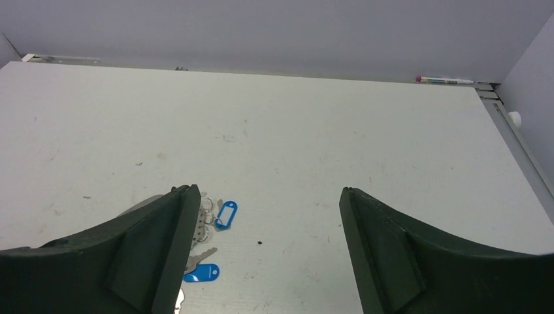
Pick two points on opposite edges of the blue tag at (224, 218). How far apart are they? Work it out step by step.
Actual size: about 4.8 cm
Opposite edges: (219, 230), (232, 201)
Size in pixels = sqrt((232 - 219)^2 + (230 - 201)^2) = 32 px
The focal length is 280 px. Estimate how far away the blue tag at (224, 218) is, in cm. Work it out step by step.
Distance = focal length * actual size / size in pixels = 280 * 4.8 / 32 = 42.0 cm
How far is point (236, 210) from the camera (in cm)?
42.9
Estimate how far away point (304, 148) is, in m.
0.510
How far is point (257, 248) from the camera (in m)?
0.390
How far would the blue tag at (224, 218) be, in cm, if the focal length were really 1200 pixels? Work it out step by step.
Distance = focal length * actual size / size in pixels = 1200 * 4.8 / 32 = 180.0 cm
